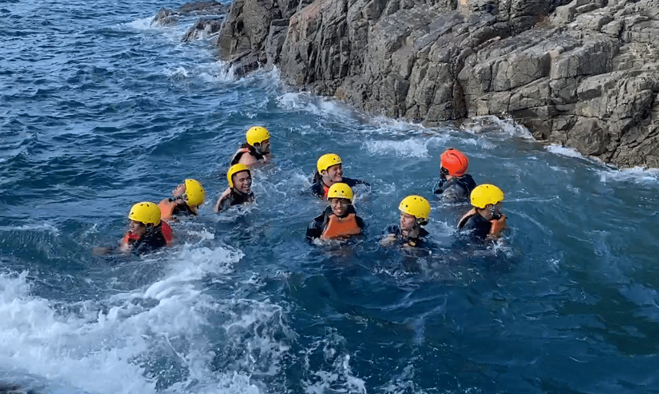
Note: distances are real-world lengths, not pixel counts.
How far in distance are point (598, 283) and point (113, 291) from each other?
26.2 ft

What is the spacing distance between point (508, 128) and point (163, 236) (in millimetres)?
9224

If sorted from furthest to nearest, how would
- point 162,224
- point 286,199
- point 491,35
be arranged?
point 491,35, point 286,199, point 162,224

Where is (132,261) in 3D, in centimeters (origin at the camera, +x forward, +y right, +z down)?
(1173, -341, 112)

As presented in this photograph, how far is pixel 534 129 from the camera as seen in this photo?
16.7 metres

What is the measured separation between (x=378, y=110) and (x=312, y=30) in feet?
12.7

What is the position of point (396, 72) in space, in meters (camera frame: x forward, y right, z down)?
(18.47, 1.83, -3.39)

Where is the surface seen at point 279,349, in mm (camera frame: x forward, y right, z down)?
(9805, -727, 2207)

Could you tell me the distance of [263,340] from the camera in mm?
9977

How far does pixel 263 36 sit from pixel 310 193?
38.6ft

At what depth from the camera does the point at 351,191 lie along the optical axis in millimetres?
11969

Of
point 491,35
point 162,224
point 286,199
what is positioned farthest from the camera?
point 491,35

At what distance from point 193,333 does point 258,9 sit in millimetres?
17001

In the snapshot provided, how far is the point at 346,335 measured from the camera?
10.1m

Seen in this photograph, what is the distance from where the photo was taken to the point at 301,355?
9695mm

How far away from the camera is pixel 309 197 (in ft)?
47.7

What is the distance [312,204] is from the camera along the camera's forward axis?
563 inches

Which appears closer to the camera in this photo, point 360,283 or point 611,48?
point 360,283

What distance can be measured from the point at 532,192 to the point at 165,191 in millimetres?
8049

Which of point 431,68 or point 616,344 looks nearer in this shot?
point 616,344

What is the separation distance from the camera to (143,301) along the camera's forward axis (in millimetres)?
10844

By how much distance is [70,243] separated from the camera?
41.4 ft

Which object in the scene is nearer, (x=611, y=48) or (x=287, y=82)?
(x=611, y=48)
